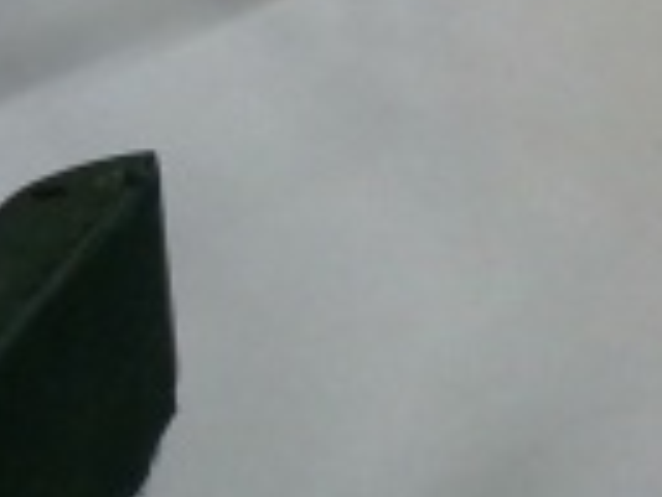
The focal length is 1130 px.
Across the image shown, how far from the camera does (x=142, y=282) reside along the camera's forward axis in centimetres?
9.4

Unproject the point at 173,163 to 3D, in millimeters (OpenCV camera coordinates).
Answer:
(-26, -15, 199)

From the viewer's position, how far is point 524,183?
202 mm

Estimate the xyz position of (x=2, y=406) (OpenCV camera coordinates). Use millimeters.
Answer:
(-19, 9, 73)

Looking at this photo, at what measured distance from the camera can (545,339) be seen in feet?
0.597

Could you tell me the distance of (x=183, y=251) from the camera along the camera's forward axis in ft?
0.615

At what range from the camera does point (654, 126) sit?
21.4 cm

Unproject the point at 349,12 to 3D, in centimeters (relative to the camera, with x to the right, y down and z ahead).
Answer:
(0.4, -4.8, 22.6)

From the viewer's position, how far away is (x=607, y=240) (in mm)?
195

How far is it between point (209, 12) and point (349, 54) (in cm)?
2.9

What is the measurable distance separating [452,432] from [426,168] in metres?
0.052

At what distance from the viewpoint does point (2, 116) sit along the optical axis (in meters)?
0.202

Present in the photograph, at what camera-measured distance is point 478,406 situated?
0.174m

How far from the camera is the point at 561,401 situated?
0.175 m

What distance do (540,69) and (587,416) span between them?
0.078 metres
